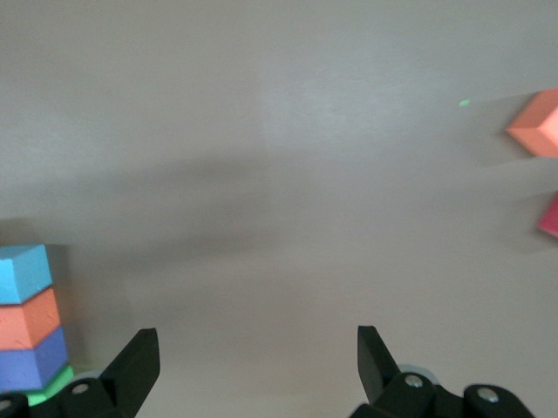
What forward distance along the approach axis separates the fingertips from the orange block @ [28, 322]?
26.6 cm
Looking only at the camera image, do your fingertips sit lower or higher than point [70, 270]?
lower
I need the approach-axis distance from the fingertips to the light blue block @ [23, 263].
27.0 cm
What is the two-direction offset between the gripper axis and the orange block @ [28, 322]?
31.9 cm to the left, 11.9 cm down
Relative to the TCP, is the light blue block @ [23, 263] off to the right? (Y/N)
N
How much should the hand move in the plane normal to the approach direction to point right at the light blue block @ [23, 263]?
32.0 cm to the left, 4.0 cm down
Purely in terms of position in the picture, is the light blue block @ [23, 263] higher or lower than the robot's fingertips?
higher
